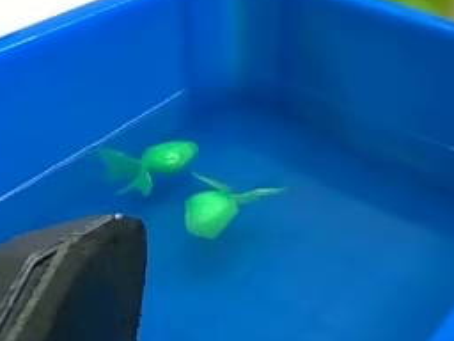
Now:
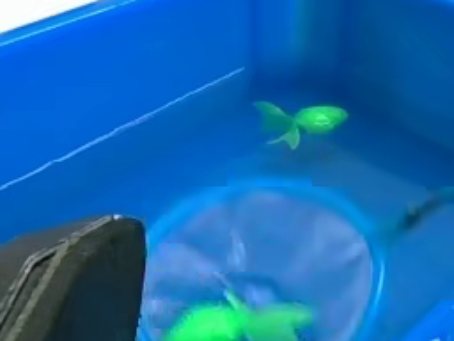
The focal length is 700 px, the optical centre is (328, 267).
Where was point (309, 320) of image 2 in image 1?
moved
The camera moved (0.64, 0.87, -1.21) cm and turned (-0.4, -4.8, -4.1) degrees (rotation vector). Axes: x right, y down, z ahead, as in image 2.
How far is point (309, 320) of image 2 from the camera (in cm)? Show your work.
Same point in image 1: it moved, so can't triangulate
Estimated depth ~ 21.6 cm
